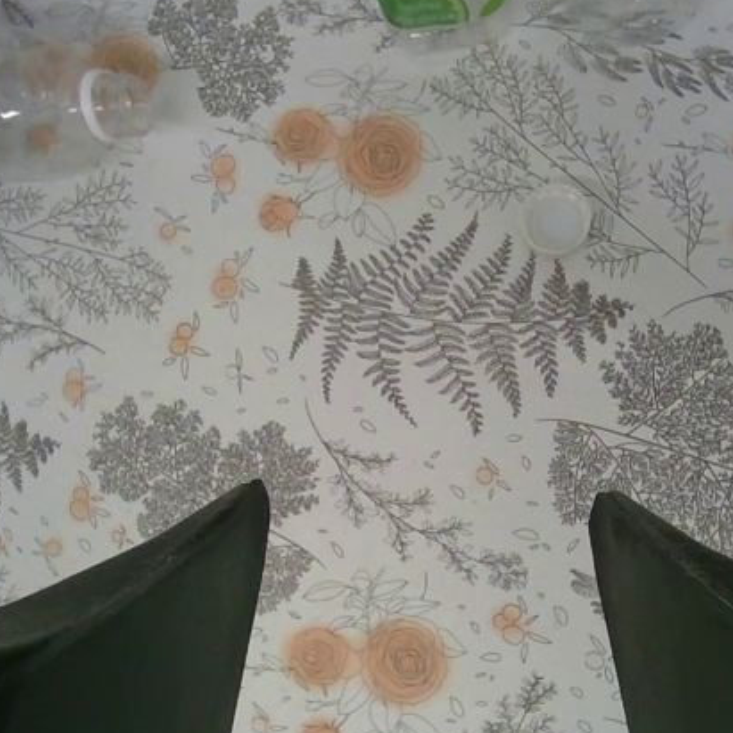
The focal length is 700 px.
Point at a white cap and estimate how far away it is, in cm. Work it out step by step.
Pixel: (559, 211)
Edges: (556, 184), (556, 255)
Apparent size = 255 - 184 = 71 px
Actual size ≈ 3.1 cm
Distance from the camera = focal length · actual size / apparent size = 700 · 3.1 / 71 = 30.6 cm
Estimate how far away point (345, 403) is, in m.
0.33
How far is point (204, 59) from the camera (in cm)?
35.1
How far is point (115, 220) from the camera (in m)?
0.35
